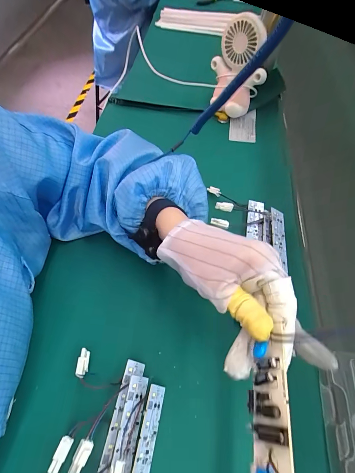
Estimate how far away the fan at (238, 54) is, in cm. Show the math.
Opposite edges: (239, 13), (238, 117)
Physical size ≈ 17.8 cm
Size in the image = sqrt((239 - 238)^2 + (117 - 13)^2) = 104 px
Focal length ≈ 260 px
Depth = focal length * physical size / size in the image = 260 * 17.8 / 104 = 44.5 cm
